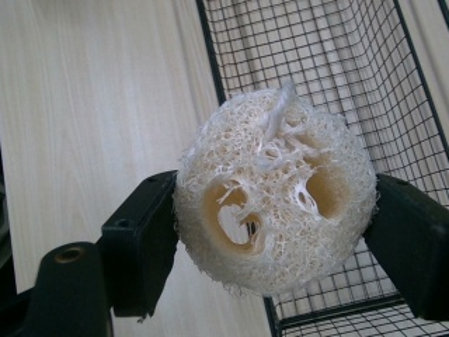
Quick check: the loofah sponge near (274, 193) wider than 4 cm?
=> yes
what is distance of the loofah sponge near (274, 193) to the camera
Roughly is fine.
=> 8 cm
